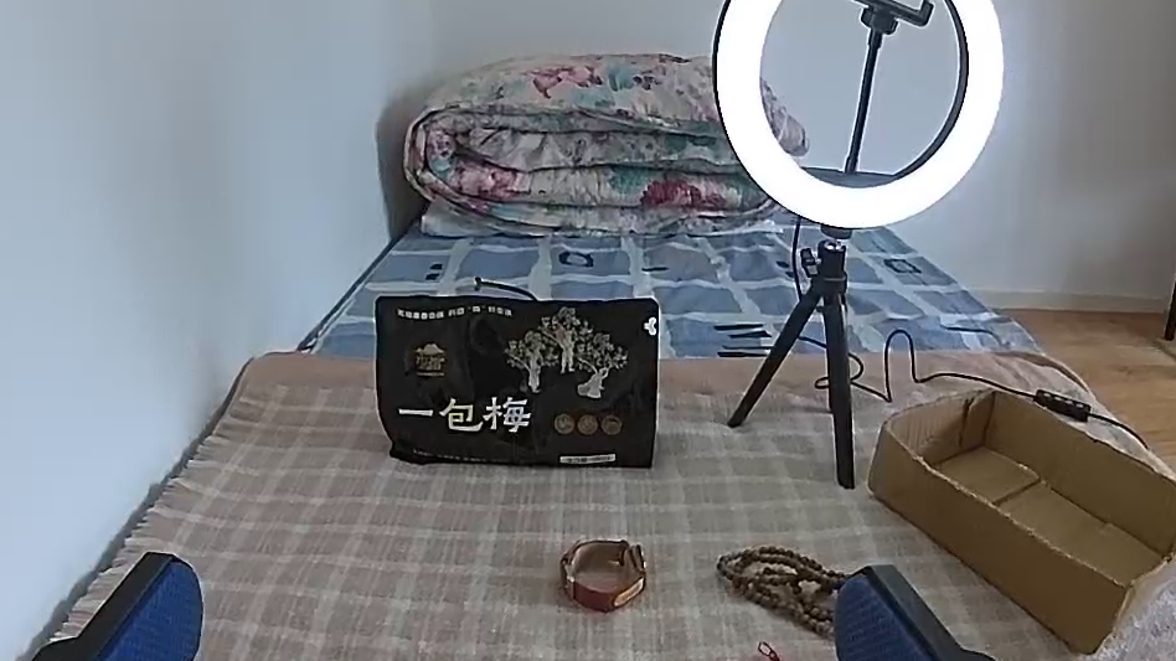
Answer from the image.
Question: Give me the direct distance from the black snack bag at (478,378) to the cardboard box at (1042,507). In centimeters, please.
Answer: 49.8 cm

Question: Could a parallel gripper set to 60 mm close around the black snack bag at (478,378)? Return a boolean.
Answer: false

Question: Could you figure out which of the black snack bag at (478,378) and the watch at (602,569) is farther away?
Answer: the black snack bag

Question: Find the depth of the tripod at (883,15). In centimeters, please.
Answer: 48.6 cm

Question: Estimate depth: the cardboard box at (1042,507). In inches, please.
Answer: 20.4 in

